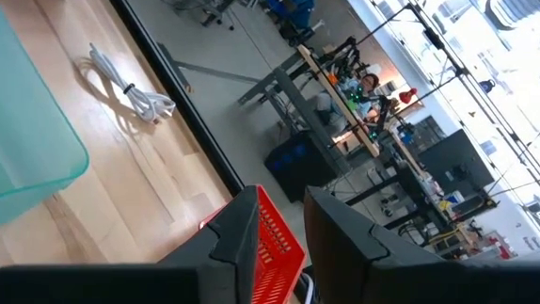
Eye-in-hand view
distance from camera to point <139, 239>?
0.28 m
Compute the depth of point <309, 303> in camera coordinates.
0.41 m
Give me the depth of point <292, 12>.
4.49 m
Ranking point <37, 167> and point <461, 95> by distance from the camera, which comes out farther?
point <461, 95>
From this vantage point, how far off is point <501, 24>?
3.40 m
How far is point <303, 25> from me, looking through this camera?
4.51 m
